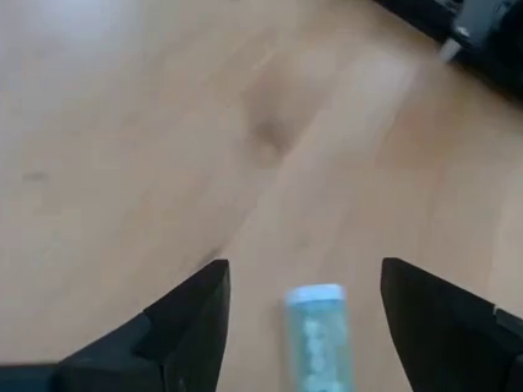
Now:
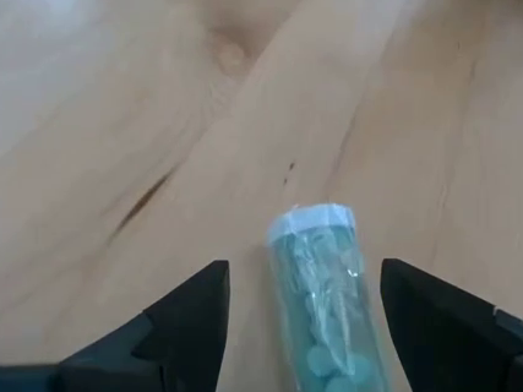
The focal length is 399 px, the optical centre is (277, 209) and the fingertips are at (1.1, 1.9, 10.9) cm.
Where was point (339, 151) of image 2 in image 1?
[340, 232]
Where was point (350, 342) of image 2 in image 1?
[336, 374]
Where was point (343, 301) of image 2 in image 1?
[333, 352]
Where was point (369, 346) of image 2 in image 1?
[346, 381]
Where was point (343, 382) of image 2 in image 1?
out of view
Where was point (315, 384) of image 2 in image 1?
out of view
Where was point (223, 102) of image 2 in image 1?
[260, 189]
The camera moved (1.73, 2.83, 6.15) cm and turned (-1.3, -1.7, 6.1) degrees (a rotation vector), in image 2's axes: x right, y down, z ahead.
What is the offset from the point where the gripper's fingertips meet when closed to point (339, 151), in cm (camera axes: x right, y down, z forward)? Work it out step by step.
Match in image 1: (340, 232)
Lens distortion: small
Without the rotation = (340, 232) rotated by (1.3, 1.7, -6.1) degrees = (354, 216)
Shift in y = 216 - 151 = 65 px
Pixels from centre = 216 - 209 = 7 px
Depth = (focal length * move down - pixels from centre * move ahead) / shift = (399 * 2.83 - 7 * 6.15) / 65 = (1129.17 - 43.05) / 65 = 1086.12 / 65 = 16.7 cm
Right of the camera = (x - centre x) * depth / focal length = (339 - 277) * 16.7 / 399 = 2.6 cm
Down from the camera = (y - centre y) * depth / focal length = (151 - 209) * 16.7 / 399 = -2.4 cm
From the fingertips = (right, down, depth) - fingertips = (2.6, -2.4, 16.7) - (1.1, 1.9, 10.9) = (1.5, -4.3, 5.8) cm
Between the fingers? no
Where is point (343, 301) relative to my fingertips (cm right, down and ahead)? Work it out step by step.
Match in image 1: (333, 352)
Lens distortion: small
Without the rotation = (333, 352) rotated by (1.3, 1.7, -6.1) degrees = (359, 335)
Shift in y = 335 - 301 = 34 px
Pixels from centre = 335 - 209 = 126 px
Depth = (focal length * move down - pixels from centre * move ahead) / shift = (399 * 2.83 - 126 * 6.15) / 34 = (1129.17 - 774.9) / 34 = 354.27 / 34 = 10.4 cm
Right of the camera = (x - centre x) * depth / focal length = (343 - 277) * 10.4 / 399 = 1.7 cm
Down from the camera = (y - centre y) * depth / focal length = (301 - 209) * 10.4 / 399 = 2.4 cm
From the fingertips = (right, down, depth) - fingertips = (1.7, 2.4, 10.4) - (1.1, 1.9, 10.9) = (0.6, 0.5, -0.5) cm
Between the fingers? yes
